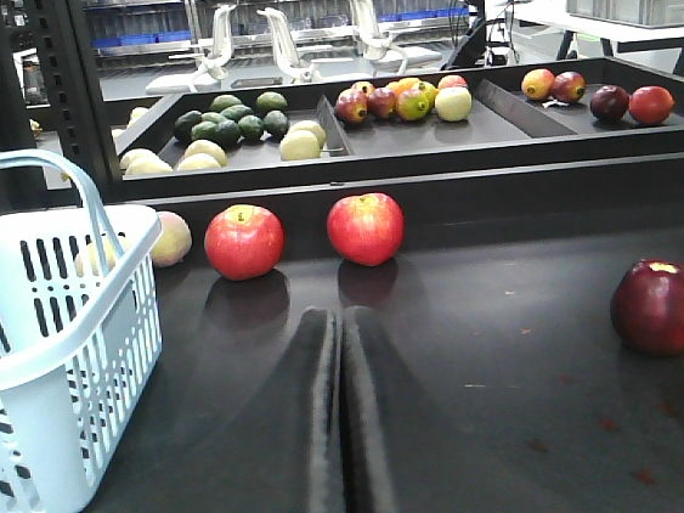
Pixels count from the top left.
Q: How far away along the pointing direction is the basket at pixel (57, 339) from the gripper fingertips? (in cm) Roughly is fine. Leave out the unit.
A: 22
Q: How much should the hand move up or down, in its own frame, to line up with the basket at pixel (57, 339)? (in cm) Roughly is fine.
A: 14 down
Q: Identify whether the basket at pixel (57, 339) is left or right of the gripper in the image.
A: left
